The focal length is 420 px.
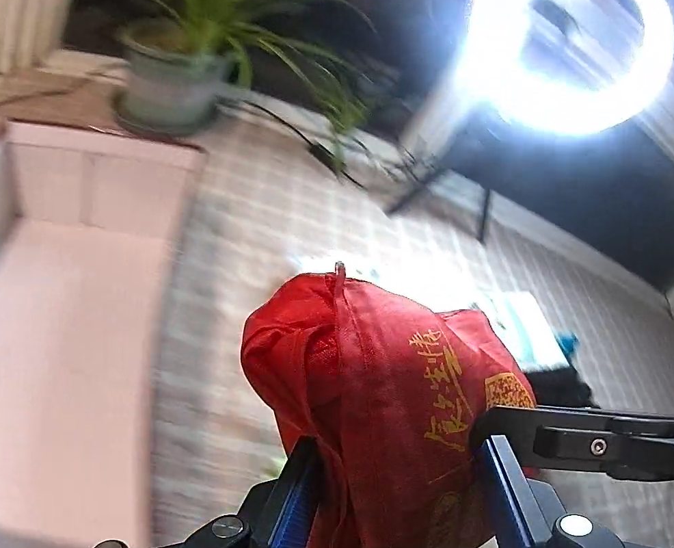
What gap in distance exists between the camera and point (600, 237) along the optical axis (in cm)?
81.4

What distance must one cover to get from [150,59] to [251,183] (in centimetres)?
20.2

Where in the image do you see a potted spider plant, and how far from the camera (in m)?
(186, 68), 0.422 m

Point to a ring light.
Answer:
(571,40)

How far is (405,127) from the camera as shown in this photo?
67.2cm

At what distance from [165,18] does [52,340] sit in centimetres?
45.4

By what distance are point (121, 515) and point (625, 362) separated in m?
0.75

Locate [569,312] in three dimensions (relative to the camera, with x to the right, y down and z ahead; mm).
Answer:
(380, 55, 615)

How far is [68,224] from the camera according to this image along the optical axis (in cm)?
33.7

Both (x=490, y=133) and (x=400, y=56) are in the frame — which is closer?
(x=490, y=133)

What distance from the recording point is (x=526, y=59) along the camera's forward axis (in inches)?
19.98

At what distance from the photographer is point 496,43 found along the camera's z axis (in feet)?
1.34

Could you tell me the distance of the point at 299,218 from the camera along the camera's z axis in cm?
47.9

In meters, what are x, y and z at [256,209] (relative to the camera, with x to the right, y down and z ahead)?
(-0.090, -0.072, 0.461)

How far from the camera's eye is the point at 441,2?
0.51m

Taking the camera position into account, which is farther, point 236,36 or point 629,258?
point 629,258

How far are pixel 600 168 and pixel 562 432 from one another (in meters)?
0.78

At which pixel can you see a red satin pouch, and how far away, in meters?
[384,410], 0.104 meters

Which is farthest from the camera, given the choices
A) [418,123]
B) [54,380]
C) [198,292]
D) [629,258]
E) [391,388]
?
[629,258]

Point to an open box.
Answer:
[37,306]

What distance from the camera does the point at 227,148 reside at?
0.53 meters
